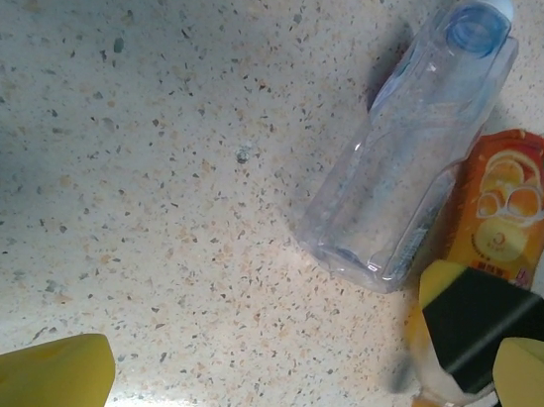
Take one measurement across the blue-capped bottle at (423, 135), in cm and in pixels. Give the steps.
Actual size ≈ 5.4 cm
Opposite edges: (371, 108), (464, 157)
Size in the image = √((464 - 371)² + (157 - 108)²) = 105 px
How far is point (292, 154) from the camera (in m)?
0.19
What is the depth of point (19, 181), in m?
0.12
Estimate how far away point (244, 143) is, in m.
0.17
